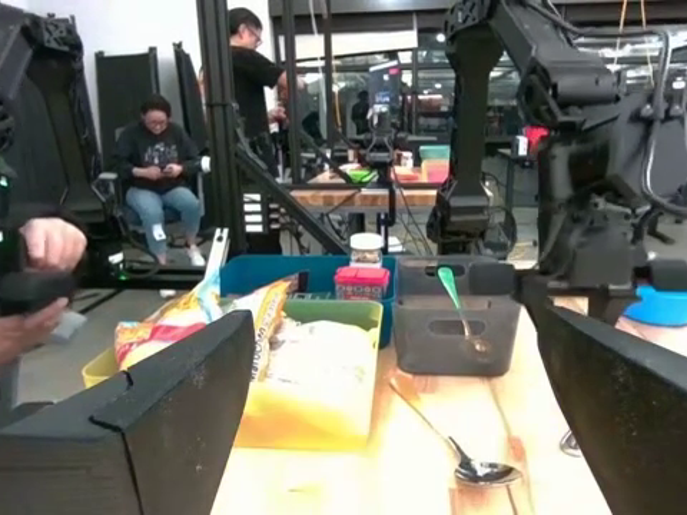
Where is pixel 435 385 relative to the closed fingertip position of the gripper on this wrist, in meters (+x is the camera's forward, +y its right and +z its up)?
(0.376, 0.081, -0.116)

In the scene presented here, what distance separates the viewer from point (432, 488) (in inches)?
13.77

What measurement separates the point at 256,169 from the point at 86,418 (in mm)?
705

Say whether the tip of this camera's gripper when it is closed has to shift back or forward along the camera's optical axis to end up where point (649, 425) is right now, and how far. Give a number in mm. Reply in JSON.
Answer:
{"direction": "back", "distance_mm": 34}

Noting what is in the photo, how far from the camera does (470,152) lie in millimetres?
655

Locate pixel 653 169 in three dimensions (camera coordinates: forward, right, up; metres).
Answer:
(0.321, 0.221, 0.063)

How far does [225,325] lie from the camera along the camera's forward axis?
9.7 cm

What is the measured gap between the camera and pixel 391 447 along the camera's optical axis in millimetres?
397

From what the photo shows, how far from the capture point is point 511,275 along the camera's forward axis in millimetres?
409

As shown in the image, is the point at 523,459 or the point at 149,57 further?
the point at 149,57

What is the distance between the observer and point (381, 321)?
539 millimetres

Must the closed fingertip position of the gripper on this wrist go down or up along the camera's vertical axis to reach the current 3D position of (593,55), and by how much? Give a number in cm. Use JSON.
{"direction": "up", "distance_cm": 20.3}

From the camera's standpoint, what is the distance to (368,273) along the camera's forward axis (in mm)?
604

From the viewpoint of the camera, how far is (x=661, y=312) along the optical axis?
58.8cm

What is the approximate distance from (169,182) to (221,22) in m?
2.756

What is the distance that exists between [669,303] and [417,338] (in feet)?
1.164

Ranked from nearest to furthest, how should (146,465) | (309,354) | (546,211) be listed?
(146,465), (546,211), (309,354)

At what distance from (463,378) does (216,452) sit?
1.468 ft

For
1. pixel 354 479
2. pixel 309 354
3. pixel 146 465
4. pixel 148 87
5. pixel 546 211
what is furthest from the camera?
pixel 148 87

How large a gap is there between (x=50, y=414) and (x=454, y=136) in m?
0.651

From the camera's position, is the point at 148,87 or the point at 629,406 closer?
the point at 629,406

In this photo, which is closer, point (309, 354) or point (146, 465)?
point (146, 465)

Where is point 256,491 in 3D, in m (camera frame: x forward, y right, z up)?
(0.356, -0.065, -0.177)

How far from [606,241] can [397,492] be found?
251 millimetres

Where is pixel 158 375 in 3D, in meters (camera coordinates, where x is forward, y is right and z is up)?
(0.075, -0.029, -0.019)

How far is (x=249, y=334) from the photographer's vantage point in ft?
0.335

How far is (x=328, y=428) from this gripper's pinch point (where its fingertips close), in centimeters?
31.2
